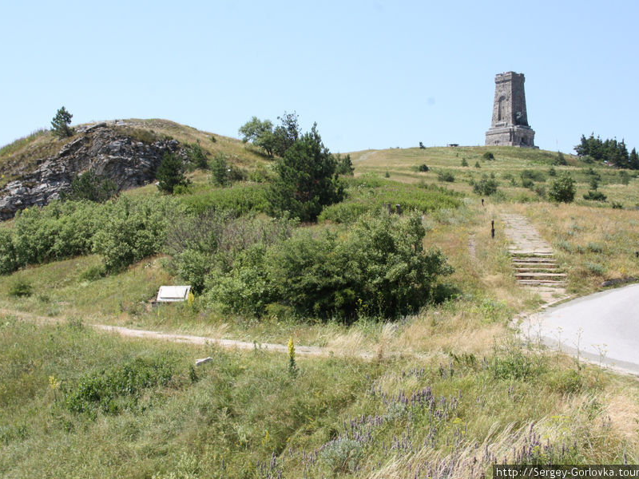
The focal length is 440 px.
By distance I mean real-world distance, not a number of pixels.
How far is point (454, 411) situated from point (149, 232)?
70.8 feet

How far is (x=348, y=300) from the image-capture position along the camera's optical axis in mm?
11986

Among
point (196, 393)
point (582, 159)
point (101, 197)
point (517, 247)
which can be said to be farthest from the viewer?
point (582, 159)

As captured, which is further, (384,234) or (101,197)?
(101,197)

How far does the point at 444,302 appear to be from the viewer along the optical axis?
12265mm

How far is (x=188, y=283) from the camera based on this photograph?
16.5 meters

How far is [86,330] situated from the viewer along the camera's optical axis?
1177 centimetres

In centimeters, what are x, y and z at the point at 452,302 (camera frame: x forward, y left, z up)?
(1219, -370, -176)

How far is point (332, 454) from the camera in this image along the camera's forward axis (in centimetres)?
471

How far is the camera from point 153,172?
46662 mm

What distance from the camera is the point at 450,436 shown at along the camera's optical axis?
482 centimetres

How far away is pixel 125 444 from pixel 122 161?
4392 centimetres

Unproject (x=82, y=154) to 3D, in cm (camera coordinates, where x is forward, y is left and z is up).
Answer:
(4532, 2427, 872)

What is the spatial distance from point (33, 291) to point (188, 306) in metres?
11.5

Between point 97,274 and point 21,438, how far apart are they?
693 inches

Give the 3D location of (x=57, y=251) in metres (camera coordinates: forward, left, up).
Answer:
(27.42, 16.21, -0.76)

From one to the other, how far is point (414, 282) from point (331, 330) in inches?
128

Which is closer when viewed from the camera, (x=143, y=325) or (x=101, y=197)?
(x=143, y=325)

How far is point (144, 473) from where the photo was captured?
5.14m

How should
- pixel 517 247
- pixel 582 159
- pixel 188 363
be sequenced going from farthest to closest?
pixel 582 159 > pixel 517 247 > pixel 188 363

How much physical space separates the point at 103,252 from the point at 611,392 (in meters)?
23.8

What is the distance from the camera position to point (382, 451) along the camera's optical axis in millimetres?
4701
